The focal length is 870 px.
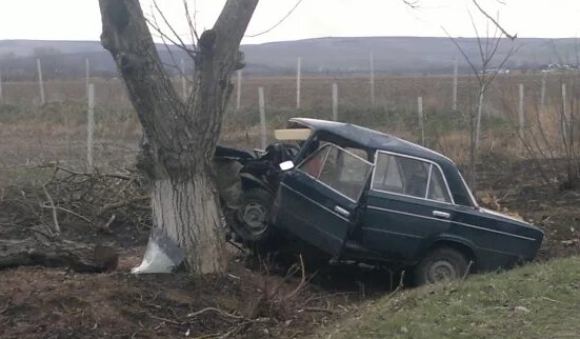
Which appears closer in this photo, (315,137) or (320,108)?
(315,137)

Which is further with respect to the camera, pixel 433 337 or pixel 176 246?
pixel 176 246

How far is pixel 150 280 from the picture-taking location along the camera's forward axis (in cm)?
806

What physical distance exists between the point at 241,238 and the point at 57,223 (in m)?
2.88

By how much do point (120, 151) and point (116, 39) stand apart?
26.3 ft

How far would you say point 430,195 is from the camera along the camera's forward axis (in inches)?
391

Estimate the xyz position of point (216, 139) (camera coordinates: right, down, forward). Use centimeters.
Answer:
(-72, -29, 858)

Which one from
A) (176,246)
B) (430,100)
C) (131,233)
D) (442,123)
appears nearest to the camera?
(176,246)

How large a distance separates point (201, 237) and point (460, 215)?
3159mm

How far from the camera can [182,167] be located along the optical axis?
8.29 m

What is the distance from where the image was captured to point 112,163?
13.7m

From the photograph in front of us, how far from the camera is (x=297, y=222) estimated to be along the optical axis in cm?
960

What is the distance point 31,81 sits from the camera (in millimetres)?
40442

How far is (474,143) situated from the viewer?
1357cm

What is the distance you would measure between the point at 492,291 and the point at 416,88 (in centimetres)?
3300

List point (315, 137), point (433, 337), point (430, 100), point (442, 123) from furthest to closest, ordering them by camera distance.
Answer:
point (430, 100) → point (442, 123) → point (315, 137) → point (433, 337)

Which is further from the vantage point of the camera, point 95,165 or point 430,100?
point 430,100

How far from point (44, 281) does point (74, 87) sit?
2824 cm

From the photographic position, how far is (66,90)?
34.1 meters

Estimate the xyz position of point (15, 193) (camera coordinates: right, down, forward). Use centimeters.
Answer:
(-387, 33, 1232)

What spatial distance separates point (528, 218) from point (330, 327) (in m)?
6.77

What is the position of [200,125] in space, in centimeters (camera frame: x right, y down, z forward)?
(-86, -42, 841)

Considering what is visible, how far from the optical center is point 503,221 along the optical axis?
10.1 metres
